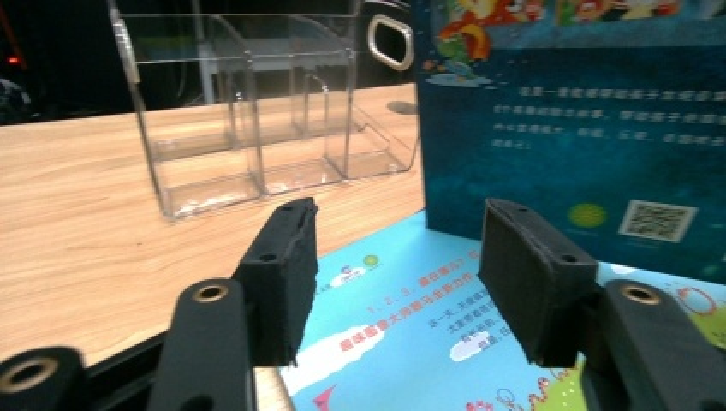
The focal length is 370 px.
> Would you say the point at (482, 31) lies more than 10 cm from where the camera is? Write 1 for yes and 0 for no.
1
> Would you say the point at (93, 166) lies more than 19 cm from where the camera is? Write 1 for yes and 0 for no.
1
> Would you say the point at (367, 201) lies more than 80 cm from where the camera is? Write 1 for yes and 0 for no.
0
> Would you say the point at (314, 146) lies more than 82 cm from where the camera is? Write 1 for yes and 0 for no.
0
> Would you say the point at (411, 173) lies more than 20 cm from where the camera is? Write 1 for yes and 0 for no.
1
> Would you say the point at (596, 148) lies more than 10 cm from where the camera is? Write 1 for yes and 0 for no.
1
